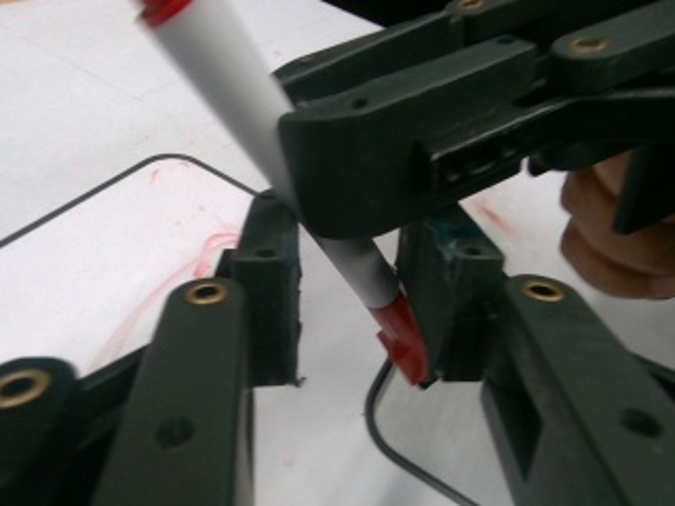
Prompt: What is the distance between the camera and pixel (x=121, y=351) in inches? Number only.
Response: 6.4

Prompt: Estimate the camera's range to pixel (x=319, y=178). Measure in inches. Number only.
Response: 2.7

Prompt: Which is closest to the camera between pixel (x=469, y=102) and pixel (x=165, y=89)?
Response: pixel (x=469, y=102)

Prompt: Which is closest to the camera between pixel (x=627, y=340) and pixel (x=448, y=466)?
Response: pixel (x=448, y=466)

Prompt: how far apart pixel (x=319, y=178) and pixel (x=663, y=359)
Measure in inches. Number only.
Response: 9.4

Prompt: How far does the camera sit from pixel (x=663, y=359) in inches? Number only.
Response: 9.0

